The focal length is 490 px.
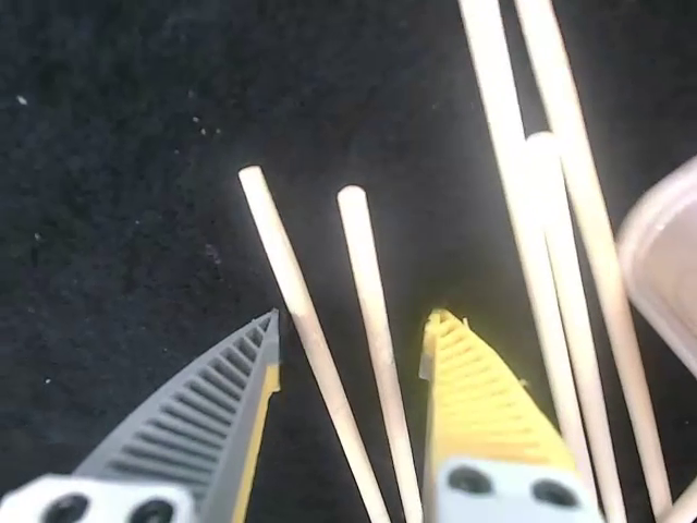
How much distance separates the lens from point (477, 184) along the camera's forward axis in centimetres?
11.5

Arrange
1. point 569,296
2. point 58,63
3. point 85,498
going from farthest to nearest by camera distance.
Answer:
1. point 569,296
2. point 58,63
3. point 85,498

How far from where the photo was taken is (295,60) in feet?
0.339

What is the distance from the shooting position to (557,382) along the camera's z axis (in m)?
0.141

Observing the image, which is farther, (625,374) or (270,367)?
(625,374)

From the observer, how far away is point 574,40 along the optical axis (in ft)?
0.331

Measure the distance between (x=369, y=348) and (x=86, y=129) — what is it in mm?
88

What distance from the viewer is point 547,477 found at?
0.076m

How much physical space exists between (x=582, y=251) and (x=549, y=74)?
0.145 ft

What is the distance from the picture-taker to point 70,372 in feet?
0.464

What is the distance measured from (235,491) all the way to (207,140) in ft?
0.236

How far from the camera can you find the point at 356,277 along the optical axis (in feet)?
0.415

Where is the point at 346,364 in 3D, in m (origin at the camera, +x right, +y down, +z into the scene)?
(0.003, 0.031, 0.139)

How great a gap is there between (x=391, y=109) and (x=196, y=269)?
62 millimetres

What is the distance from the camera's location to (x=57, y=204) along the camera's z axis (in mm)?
118

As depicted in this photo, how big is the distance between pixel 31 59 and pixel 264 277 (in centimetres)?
6.9

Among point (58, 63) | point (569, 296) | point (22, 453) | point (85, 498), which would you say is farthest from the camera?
point (22, 453)

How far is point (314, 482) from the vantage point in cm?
15.8

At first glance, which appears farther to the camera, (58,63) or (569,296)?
(569,296)

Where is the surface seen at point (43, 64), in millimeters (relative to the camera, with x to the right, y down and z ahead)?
(-61, -40, 104)

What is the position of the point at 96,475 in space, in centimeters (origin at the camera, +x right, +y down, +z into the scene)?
(-3.8, 3.5, 7.8)
